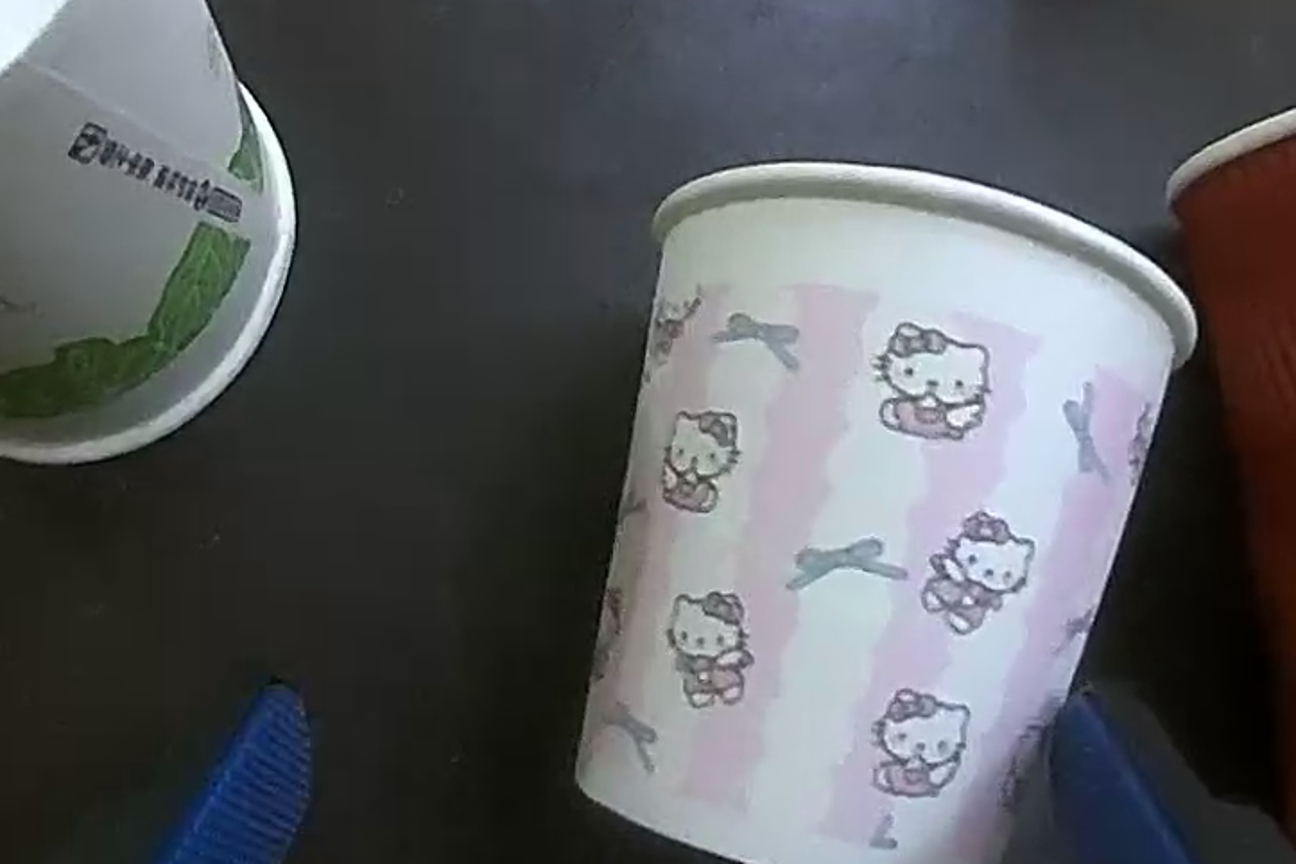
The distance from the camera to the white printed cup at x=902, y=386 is 11 centimetres.
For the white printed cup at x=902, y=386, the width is 5 centimetres.
